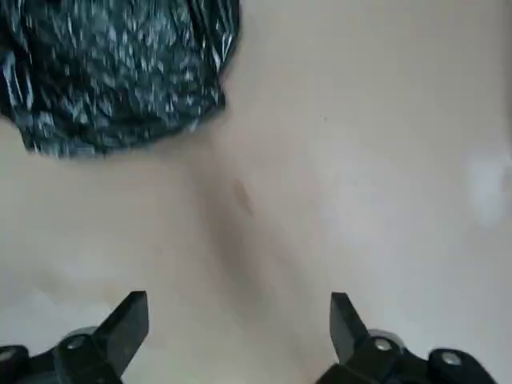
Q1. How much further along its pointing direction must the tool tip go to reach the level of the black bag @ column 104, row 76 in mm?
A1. 333 millimeters.

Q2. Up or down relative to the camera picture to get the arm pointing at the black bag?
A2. Up.

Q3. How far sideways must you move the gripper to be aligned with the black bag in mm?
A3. 229 millimeters to the left.

